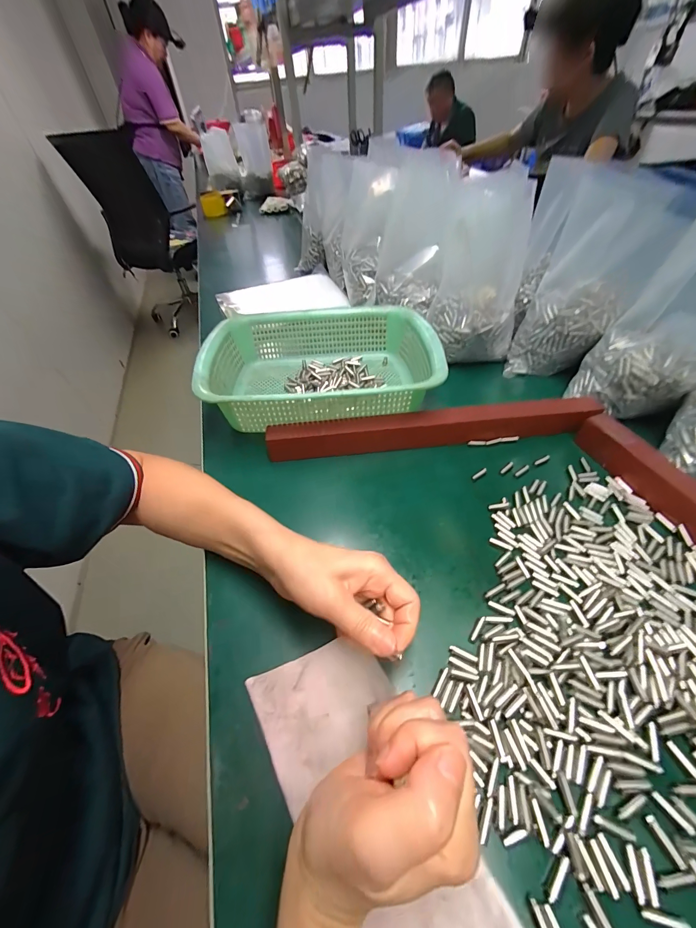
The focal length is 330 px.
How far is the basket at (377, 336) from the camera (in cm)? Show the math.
Endpoints: (192, 378), (447, 360)
Actual span ≈ 35.3 cm
Apparent span = √((447 − 192)² + (378 − 360)²) = 256 px
Depth = focal length × actual span ÷ apparent span = 330 × 35.3 ÷ 256 = 45.5 cm
